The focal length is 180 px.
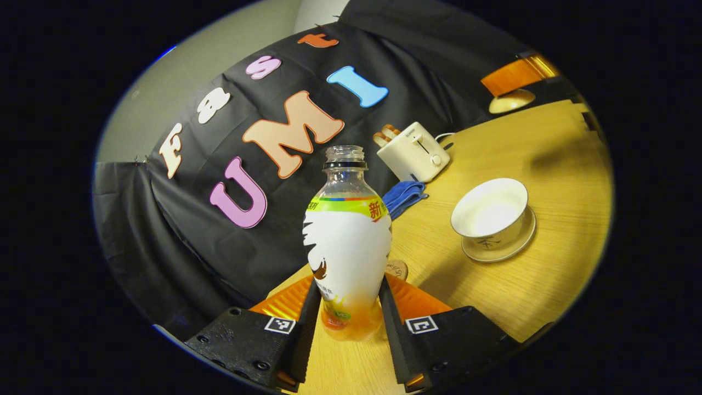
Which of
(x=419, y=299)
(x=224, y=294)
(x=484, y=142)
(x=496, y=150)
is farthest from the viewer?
(x=224, y=294)

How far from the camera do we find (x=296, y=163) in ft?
2.14

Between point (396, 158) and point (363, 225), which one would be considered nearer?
point (363, 225)

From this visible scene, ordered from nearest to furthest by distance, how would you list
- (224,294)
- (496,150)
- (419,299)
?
(419,299), (496,150), (224,294)

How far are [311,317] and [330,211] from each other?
7.5 centimetres

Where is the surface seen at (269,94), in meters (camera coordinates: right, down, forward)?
(-0.371, -0.555, 0.607)

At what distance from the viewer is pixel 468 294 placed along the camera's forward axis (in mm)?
106

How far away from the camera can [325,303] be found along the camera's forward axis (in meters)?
0.11

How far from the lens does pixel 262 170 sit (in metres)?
0.64

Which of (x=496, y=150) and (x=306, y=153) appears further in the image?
(x=306, y=153)

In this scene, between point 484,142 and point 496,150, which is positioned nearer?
point 496,150

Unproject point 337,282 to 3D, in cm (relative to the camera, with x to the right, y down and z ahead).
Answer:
(-0.7, 5.6, 9.5)

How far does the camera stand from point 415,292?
0.310ft

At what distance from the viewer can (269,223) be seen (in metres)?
0.66

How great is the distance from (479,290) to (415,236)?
17.2 centimetres

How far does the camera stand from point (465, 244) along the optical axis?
0.14 meters

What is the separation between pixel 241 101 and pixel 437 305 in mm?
970

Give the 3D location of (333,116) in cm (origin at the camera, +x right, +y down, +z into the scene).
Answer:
(-7.2, -40.7, 67.5)

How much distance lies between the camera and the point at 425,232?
259 mm

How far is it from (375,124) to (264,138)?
47.7cm

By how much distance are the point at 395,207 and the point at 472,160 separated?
241 millimetres

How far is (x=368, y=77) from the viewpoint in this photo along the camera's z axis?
2.208ft

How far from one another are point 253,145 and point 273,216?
0.35m
